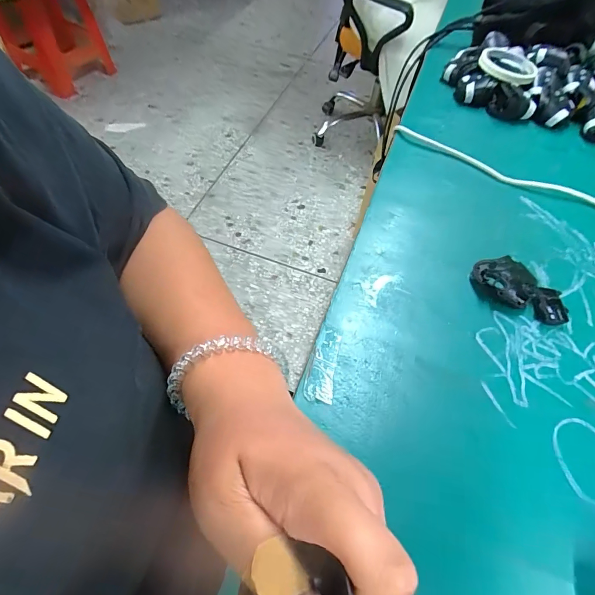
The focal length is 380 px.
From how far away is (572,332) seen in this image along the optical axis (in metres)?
0.37

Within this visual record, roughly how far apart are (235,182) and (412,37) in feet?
2.67

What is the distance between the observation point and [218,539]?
0.450 feet

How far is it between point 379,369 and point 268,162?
1531 mm

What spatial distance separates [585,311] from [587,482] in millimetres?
173

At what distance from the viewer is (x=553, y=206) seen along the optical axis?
0.48 m

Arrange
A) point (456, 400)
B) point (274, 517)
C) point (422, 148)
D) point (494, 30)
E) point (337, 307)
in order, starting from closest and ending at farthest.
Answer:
point (274, 517) < point (456, 400) < point (337, 307) < point (422, 148) < point (494, 30)

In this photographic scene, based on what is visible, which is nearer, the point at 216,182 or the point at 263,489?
the point at 263,489

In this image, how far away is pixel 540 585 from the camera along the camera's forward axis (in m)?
0.25

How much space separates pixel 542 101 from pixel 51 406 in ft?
2.39

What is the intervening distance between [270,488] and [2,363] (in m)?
0.11

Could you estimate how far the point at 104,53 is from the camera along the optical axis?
1.88m

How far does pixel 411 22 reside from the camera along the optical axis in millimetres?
1216

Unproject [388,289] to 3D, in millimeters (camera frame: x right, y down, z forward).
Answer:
(93, -9, 387)

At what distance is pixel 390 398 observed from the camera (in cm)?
32.1

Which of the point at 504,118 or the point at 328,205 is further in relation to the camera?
the point at 328,205

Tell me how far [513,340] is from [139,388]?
1.099ft

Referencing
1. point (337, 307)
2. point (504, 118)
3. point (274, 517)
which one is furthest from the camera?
point (504, 118)

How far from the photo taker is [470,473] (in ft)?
0.96

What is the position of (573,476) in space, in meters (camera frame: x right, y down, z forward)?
(0.215, 0.139, 0.295)

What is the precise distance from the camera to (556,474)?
296 millimetres

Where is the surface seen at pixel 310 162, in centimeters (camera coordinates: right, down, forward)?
(6.0, -61.2, 172.3)
